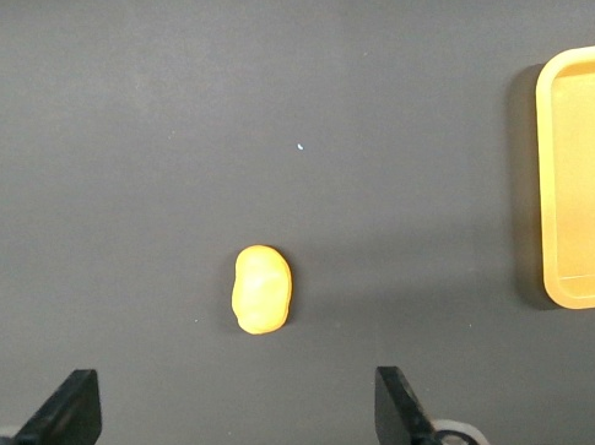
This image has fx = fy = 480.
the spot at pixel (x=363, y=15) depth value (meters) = 0.48
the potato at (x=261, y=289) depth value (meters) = 0.48
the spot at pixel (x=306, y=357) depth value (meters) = 0.54
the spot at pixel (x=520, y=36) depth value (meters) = 0.49
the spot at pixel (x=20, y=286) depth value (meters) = 0.52
